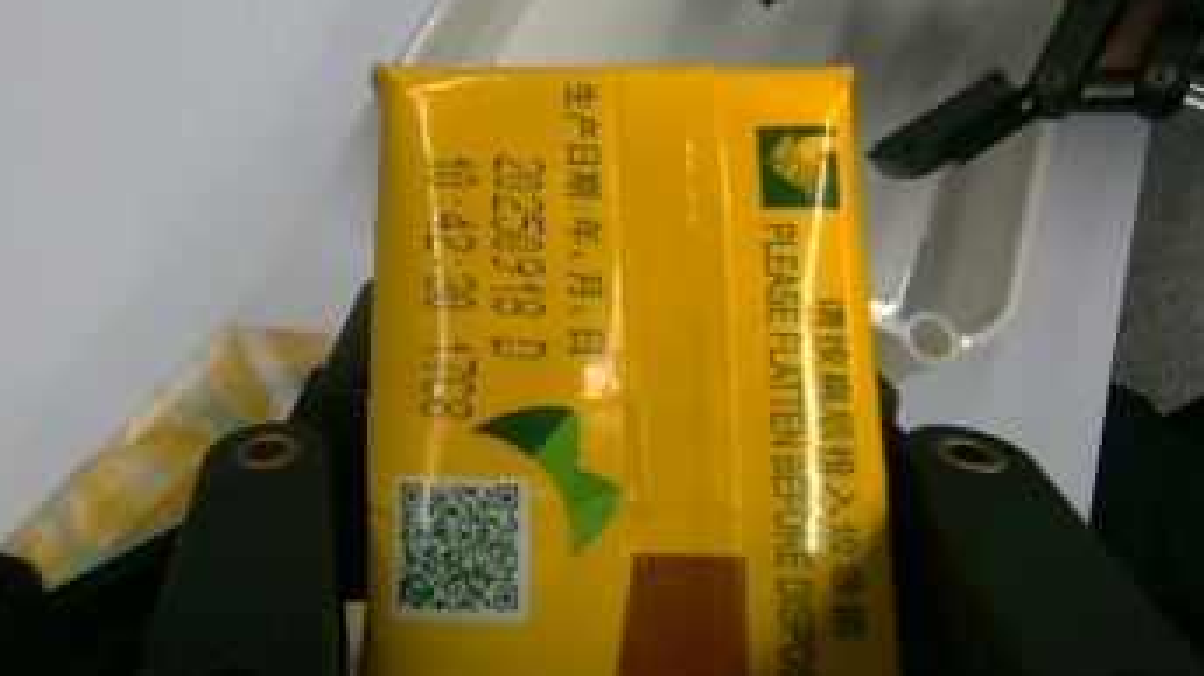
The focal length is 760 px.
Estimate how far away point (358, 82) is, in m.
0.29
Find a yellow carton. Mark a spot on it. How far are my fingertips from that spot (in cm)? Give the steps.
Where the fingertips would meet: pixel (568, 327), depth ~ 11.4 cm
Yellow carton: pixel (631, 548), depth ~ 6.8 cm
Forward = object depth - fingertip depth = 6.8 - 11.4 = -4.6 cm
Right of the fingertips ~ 0.2 cm
Down from the fingertips ~ 1.7 cm
Total distance = sqrt(forward**2 + right**2 + down**2) = sqrt((-4.6)**2 + 0.2**2 + 1.7**2) = 4.9 cm
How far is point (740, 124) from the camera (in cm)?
7.3
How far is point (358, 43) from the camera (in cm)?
30.1
